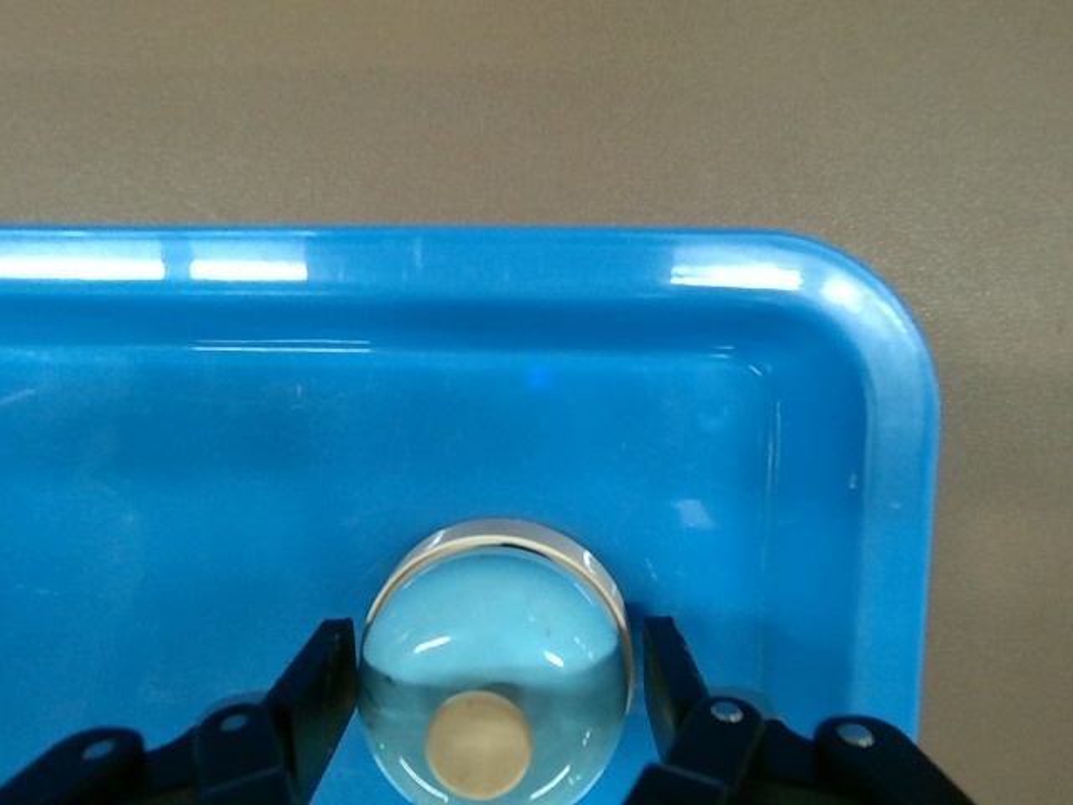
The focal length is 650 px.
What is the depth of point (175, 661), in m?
0.17
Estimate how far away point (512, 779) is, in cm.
11.9
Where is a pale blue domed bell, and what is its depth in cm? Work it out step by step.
Location: (497, 649)
Edges: (361, 662), (632, 662)
Size in the image = 632 - 361 = 271 px
Actual size ~ 5.7 cm
Depth = focal length * actual size / size in the image = 650 * 5.7 / 271 = 13.7 cm
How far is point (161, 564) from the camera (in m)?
0.16
